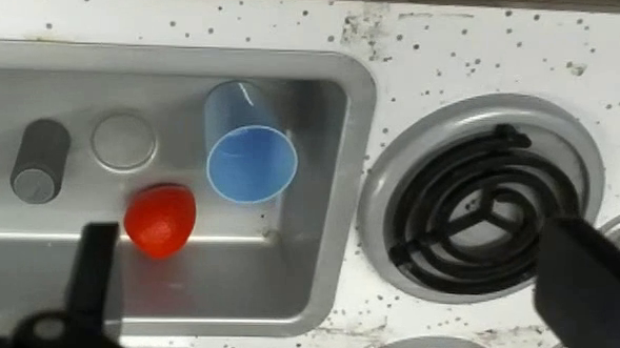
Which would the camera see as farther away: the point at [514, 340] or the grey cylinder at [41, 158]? the point at [514, 340]
